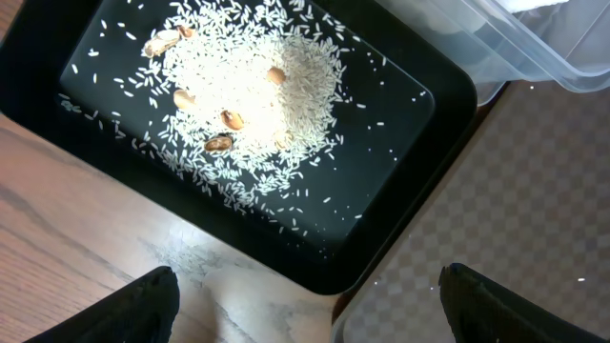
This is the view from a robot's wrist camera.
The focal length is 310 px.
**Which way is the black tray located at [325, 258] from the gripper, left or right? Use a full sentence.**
Relative to my fingers, the black tray located at [325, 258] is on my right.

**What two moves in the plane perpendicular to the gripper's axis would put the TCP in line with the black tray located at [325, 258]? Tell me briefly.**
Move 16 mm right and 108 mm down.

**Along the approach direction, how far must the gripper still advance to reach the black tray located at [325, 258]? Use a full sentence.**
Projected onto the approach axis, the distance from the fingertips to the black tray located at [325, 258] comes to 132 mm.

